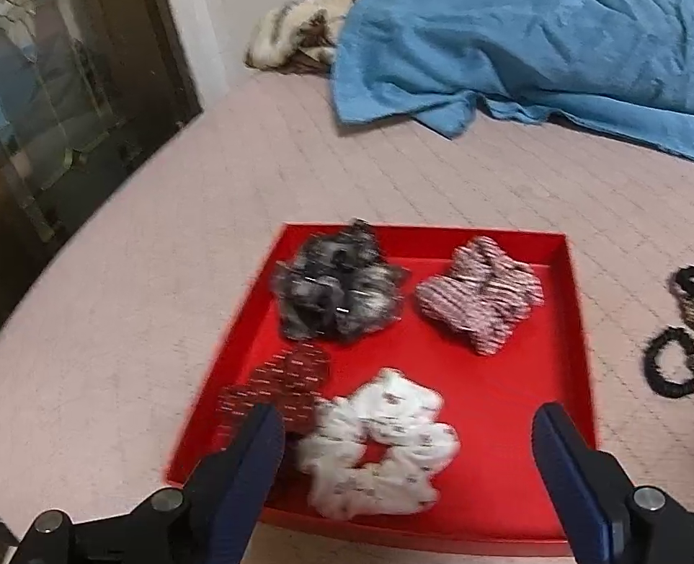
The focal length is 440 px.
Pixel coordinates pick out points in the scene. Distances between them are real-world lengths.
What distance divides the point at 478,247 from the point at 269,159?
0.33 m

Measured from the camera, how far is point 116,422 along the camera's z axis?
0.30 metres

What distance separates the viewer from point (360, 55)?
59.5 cm

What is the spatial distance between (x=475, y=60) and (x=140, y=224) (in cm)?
48.4

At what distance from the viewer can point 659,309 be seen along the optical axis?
28.2 centimetres

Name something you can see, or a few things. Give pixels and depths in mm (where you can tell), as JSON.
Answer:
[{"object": "black hair tie", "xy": [675, 364]}, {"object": "red tray", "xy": [530, 388], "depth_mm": 259}, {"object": "blue cloth", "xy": [630, 34], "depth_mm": 408}, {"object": "patterned blanket", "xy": [306, 27], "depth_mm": 663}]

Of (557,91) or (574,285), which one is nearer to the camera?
(574,285)

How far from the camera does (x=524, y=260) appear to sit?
0.34m

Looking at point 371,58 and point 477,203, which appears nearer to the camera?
point 477,203

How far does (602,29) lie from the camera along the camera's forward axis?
426 millimetres

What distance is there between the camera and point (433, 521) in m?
0.21

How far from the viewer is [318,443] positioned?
222 mm

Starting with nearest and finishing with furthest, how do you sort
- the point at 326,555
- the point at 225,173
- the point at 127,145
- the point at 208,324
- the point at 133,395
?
1. the point at 326,555
2. the point at 133,395
3. the point at 208,324
4. the point at 225,173
5. the point at 127,145

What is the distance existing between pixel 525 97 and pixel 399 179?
0.820ft

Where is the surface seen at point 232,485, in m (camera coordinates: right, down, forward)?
(-0.025, 0.041, 0.082)

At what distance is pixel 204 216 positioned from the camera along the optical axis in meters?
0.49

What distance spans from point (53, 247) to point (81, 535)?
958 mm

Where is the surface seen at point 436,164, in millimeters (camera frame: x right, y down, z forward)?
(97, -131, 473)
